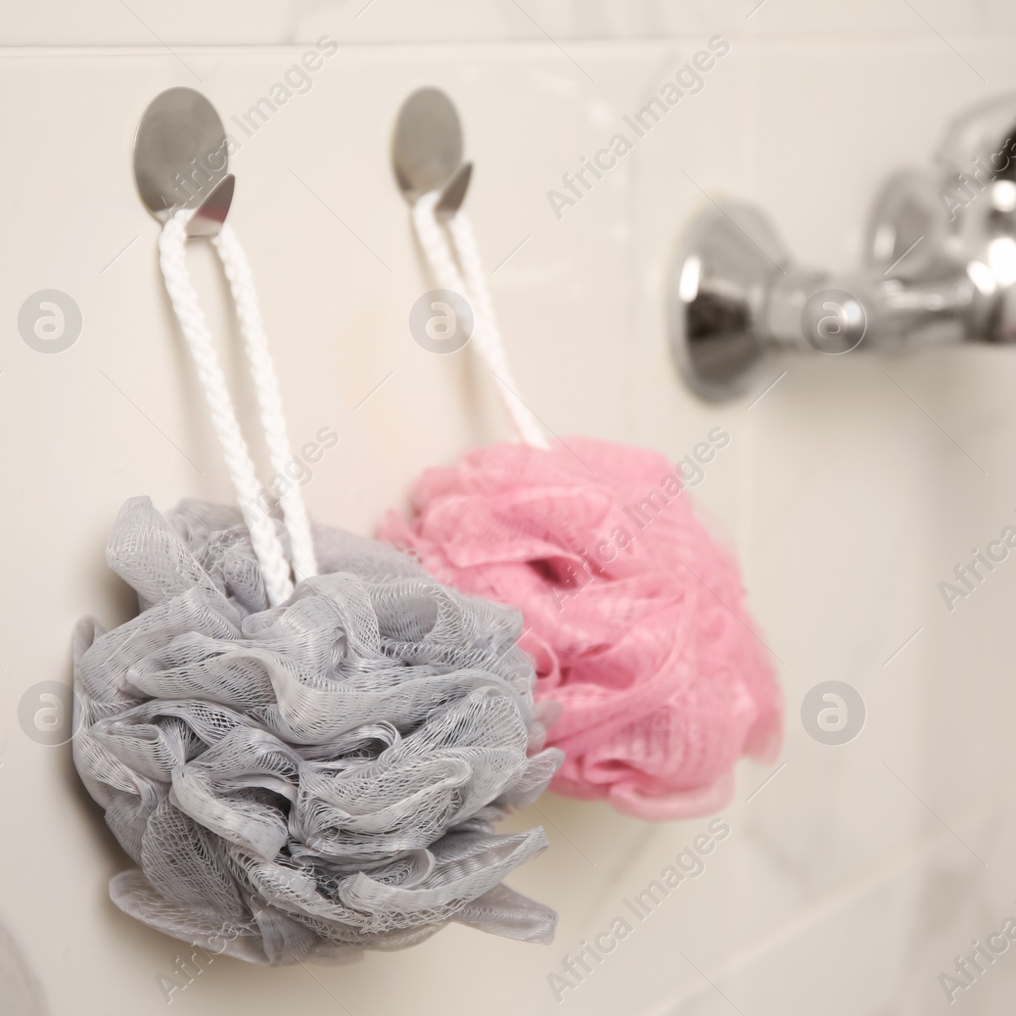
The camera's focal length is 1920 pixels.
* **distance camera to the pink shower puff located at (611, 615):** 48.2 centimetres
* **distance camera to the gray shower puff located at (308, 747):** 41.4 centimetres
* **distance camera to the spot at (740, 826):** 64.9 centimetres
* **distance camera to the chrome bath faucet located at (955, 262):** 66.7 centimetres
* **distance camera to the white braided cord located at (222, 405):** 43.7 centimetres
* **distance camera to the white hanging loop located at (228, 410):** 43.8 centimetres
